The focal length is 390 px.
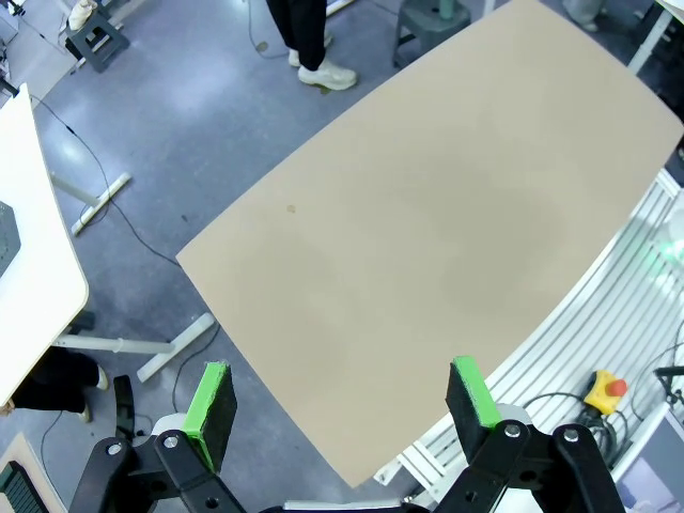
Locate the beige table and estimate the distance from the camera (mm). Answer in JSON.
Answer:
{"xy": [428, 214], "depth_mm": 736}

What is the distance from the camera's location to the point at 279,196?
791mm

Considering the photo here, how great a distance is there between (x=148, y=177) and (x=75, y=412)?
1329 mm

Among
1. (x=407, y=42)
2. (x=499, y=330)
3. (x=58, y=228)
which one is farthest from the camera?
(x=407, y=42)

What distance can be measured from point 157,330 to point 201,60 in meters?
1.64

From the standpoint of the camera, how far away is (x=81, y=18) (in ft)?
5.80

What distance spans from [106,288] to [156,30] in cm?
191.3

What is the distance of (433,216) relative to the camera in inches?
28.91

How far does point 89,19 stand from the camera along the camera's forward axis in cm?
190.1

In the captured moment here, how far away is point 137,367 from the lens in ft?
5.65

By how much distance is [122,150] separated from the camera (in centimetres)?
202.0

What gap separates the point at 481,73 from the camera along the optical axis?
2.617 ft

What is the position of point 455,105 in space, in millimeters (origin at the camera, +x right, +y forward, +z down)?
(254, 785, -350)

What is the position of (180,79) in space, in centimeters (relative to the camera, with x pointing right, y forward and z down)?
(-99.5, 207.7, -113.8)

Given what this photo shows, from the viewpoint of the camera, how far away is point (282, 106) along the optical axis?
1895 millimetres

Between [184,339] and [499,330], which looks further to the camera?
[184,339]

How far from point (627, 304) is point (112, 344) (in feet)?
5.28

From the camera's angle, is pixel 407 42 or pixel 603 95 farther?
pixel 407 42
